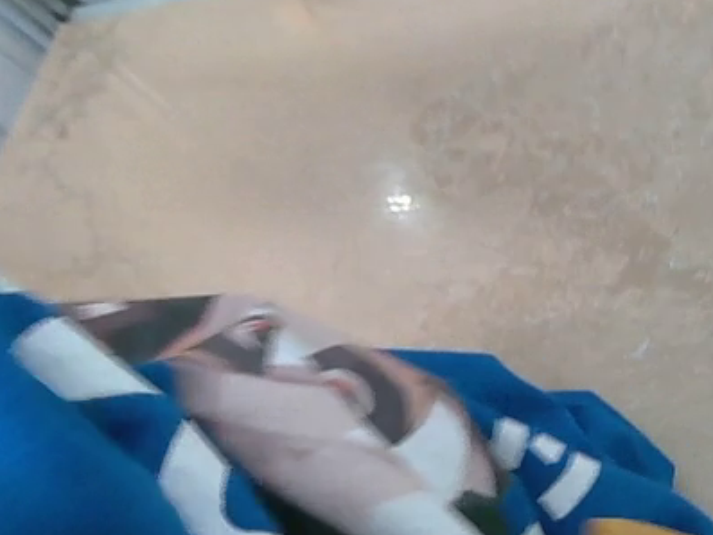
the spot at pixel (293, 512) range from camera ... 8.2 cm
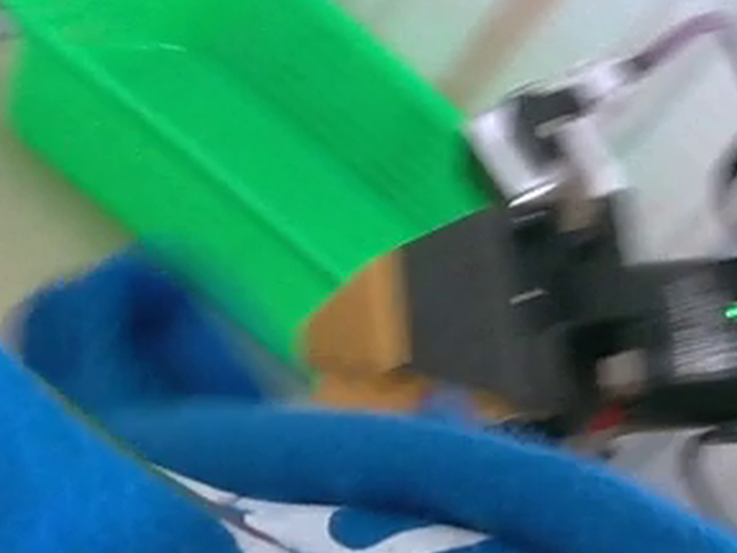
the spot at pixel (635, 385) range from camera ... 28.3 cm
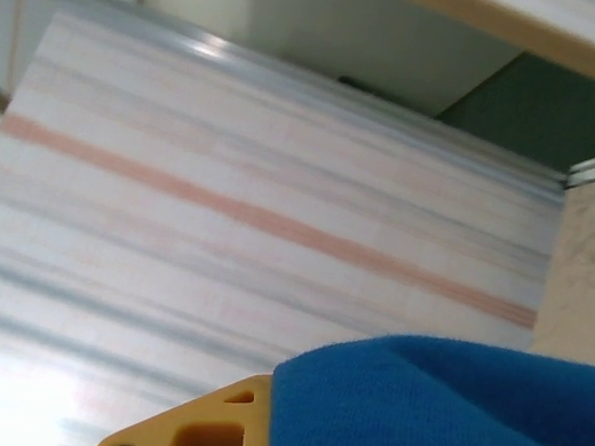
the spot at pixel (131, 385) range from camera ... 69.2 cm
